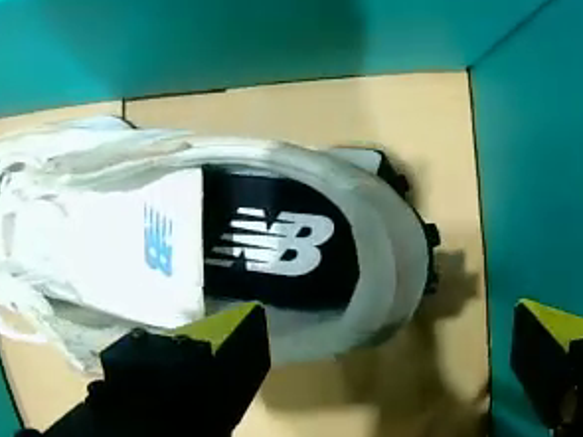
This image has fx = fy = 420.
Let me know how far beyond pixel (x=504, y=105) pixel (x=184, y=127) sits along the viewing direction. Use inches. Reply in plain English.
The range offset of pixel (x=184, y=127) beyond pixel (x=504, y=105) is 2 inches.
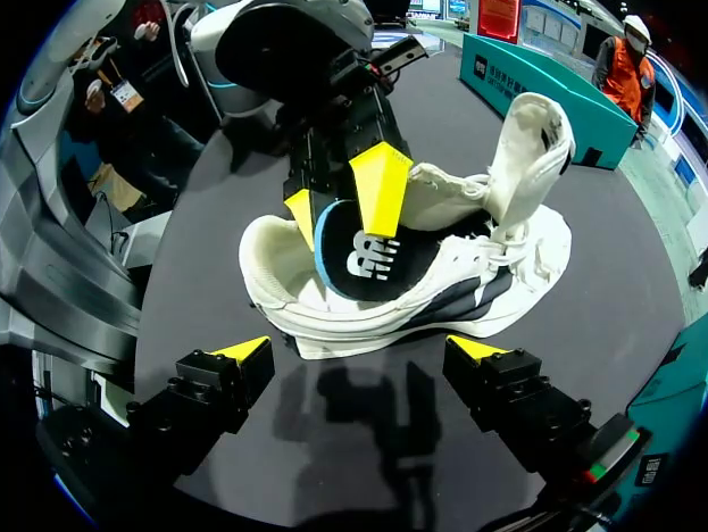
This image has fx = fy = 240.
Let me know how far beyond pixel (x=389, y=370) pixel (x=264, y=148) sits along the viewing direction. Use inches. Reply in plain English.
The range offset of pixel (x=264, y=148) beyond pixel (x=389, y=370) is 7 inches.
